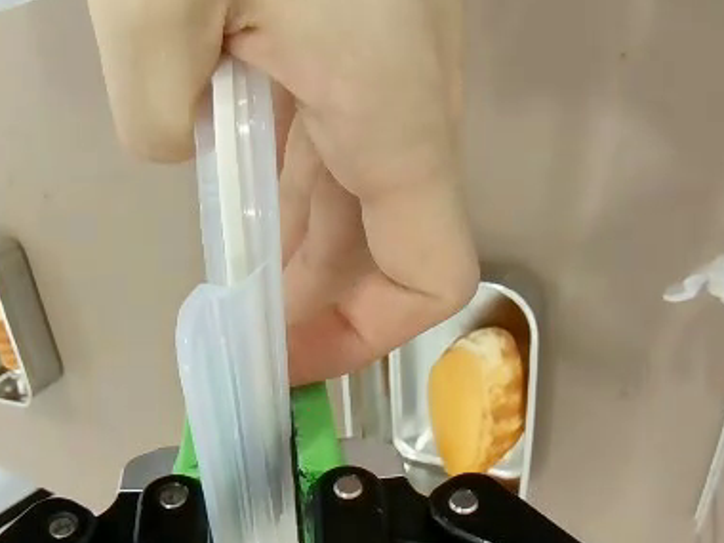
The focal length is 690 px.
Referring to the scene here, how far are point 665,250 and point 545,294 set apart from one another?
0.08 metres

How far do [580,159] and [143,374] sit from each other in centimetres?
45.9

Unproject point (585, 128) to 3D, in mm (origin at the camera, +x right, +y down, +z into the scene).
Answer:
(130, -81, 379)

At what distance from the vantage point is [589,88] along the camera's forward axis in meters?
0.37

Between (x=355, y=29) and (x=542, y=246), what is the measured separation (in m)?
0.31

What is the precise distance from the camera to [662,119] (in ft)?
1.16

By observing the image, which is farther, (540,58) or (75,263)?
(75,263)

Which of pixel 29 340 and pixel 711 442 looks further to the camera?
pixel 29 340

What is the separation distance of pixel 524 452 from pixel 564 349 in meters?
0.08

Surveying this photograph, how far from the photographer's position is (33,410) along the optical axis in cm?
79.1

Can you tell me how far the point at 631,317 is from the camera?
1.288ft

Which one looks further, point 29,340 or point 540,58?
point 29,340

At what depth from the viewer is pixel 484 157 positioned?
1.362 feet

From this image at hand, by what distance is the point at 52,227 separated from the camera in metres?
0.67

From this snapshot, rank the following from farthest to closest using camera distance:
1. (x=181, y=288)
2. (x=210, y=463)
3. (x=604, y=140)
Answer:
(x=181, y=288)
(x=604, y=140)
(x=210, y=463)

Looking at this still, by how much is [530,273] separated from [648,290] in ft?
0.24

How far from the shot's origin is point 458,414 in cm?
41.4

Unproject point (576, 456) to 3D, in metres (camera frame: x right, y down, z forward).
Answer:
(0.143, 0.121, 0.433)

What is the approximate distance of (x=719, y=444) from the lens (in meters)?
0.38

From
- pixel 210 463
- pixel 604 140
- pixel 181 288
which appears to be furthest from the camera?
pixel 181 288

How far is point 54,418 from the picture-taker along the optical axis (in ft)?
2.52

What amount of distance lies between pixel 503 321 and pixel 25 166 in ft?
1.72

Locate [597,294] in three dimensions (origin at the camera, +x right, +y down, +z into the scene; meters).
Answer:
(0.142, 0.014, 0.400)
